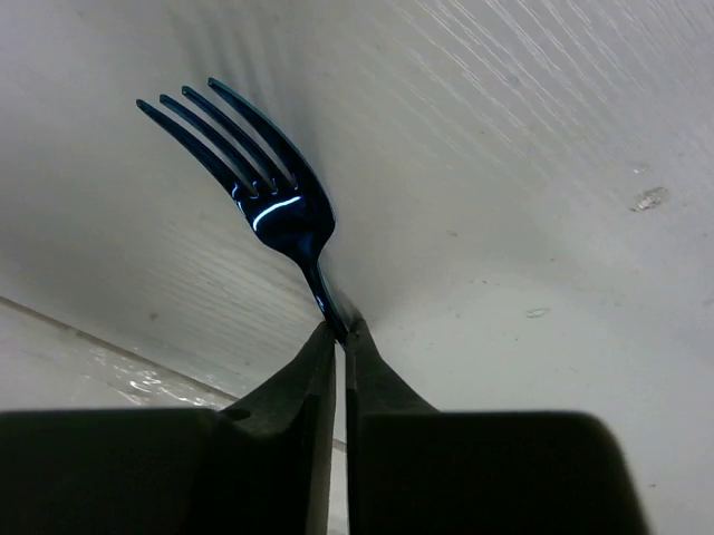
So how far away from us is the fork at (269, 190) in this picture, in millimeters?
112 mm from the camera.

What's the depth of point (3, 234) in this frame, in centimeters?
The depth is 13.7 cm.

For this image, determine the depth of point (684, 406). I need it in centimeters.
Approximately 16.8 cm.

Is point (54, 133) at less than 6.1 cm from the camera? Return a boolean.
false

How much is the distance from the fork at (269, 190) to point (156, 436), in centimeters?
Roughly 8.6 cm.

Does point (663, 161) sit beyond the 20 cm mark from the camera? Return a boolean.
false

